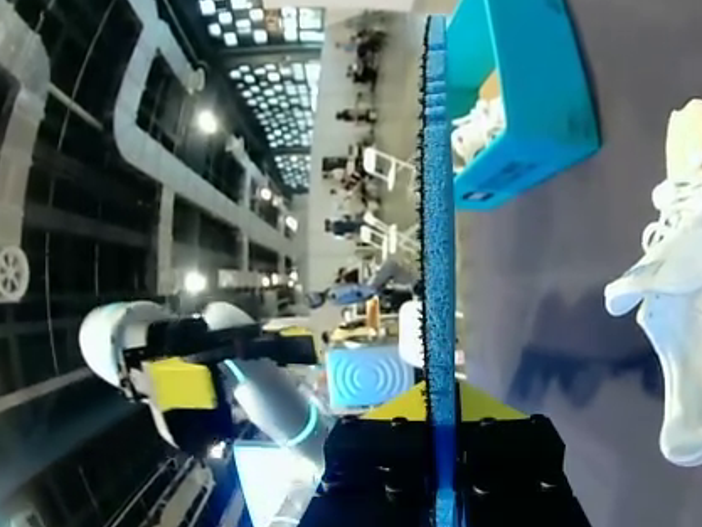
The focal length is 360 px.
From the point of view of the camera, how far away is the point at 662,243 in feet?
0.50

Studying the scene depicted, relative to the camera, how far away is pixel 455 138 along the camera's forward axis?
55.0 cm

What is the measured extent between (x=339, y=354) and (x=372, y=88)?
579.0 centimetres

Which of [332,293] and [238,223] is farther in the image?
[238,223]

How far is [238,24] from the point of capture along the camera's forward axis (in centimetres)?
588.5

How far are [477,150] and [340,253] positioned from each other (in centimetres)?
650.5

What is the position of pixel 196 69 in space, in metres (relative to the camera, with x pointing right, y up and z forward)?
(-3.728, 4.084, 6.514)

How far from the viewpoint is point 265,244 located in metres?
7.85

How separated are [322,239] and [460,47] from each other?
6605 mm

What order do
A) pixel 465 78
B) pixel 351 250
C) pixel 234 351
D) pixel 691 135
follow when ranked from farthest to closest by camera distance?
pixel 351 250
pixel 465 78
pixel 234 351
pixel 691 135

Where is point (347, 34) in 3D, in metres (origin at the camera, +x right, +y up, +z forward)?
(-0.363, 4.747, 6.371)

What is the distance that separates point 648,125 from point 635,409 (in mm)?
326

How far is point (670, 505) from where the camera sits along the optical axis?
7.58 inches

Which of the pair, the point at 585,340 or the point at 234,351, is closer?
the point at 234,351

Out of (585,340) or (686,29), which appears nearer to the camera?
(686,29)

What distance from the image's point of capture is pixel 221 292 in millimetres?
7650

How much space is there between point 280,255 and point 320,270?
123.7 centimetres

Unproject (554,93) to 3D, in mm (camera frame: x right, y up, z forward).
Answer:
(232, 208, 337)

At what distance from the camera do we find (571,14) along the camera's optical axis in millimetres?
345

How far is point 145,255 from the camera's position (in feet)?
19.26

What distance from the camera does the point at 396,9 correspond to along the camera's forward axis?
5047mm

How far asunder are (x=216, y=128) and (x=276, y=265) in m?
3.42

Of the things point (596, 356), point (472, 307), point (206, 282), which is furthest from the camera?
point (206, 282)
